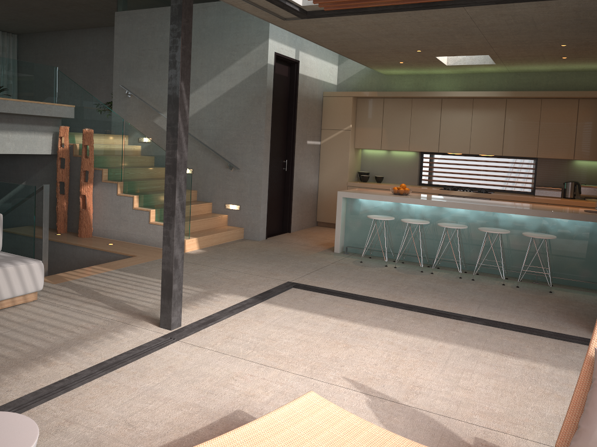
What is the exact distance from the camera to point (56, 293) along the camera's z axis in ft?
16.6

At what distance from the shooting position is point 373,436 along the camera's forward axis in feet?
7.88

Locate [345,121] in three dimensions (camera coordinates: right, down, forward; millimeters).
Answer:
(875, -1890, 9485)

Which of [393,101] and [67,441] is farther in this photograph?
[393,101]

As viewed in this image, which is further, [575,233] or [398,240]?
[398,240]

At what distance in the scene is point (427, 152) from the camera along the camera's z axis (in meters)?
9.10

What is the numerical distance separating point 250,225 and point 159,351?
4.48m

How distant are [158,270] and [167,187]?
2.21 meters

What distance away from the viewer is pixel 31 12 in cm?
1169

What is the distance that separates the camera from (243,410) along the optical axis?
311 cm

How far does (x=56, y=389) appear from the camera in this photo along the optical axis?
3.22 metres

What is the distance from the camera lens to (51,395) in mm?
3155

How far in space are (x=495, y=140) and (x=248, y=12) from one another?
4994mm

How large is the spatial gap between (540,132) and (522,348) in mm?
5036

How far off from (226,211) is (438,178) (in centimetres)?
400

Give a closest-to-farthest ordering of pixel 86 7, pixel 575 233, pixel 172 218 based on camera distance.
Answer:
pixel 172 218
pixel 575 233
pixel 86 7

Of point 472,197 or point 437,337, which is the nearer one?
point 437,337

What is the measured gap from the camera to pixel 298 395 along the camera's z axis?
3.34 metres

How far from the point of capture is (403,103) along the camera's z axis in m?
9.17

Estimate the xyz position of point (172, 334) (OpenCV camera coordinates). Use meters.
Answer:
(-0.99, 0.87, 4.16)

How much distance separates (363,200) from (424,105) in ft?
8.61

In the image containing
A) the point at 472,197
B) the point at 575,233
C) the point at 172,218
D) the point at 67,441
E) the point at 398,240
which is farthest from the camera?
the point at 472,197

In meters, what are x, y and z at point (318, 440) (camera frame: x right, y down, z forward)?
(0.09, 0.95, 2.36)
